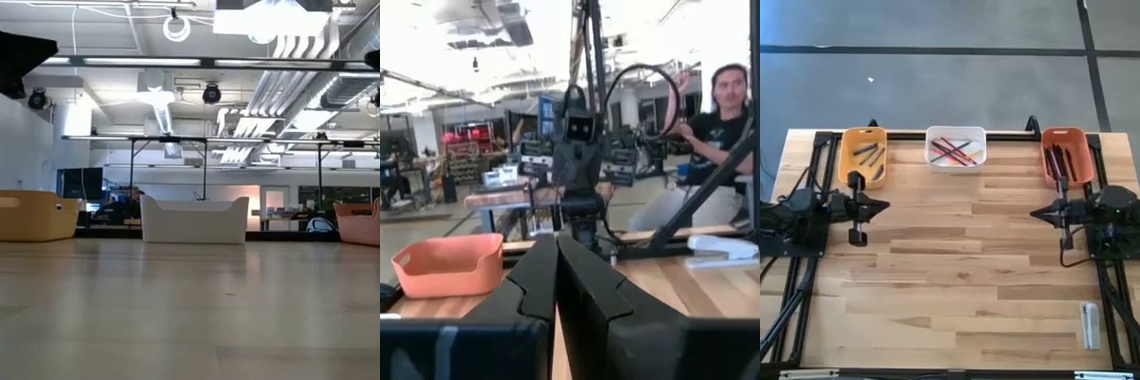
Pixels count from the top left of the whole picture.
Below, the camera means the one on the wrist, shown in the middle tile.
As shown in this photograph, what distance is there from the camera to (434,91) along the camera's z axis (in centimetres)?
473.0

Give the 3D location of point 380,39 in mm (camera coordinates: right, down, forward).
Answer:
(-2490, -1983, 4215)

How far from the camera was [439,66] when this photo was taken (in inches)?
182.02

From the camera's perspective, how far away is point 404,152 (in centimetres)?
478.9

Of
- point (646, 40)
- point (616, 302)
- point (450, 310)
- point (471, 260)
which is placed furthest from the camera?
point (646, 40)

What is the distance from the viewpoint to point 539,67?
190.36 inches

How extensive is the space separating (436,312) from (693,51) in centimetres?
470.4

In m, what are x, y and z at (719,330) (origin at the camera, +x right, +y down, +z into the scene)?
(0.015, 0.015, 0.037)

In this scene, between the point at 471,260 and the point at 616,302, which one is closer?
the point at 616,302

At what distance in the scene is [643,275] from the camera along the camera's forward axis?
0.65 metres

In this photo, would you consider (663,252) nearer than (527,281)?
No

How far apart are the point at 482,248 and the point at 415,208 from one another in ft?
16.16

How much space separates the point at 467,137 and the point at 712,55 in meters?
3.30

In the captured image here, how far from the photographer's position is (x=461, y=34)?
436.5 cm

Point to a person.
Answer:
(722, 116)

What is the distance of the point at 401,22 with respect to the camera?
12.742 ft

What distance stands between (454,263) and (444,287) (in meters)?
0.11

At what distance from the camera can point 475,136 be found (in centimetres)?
492.9
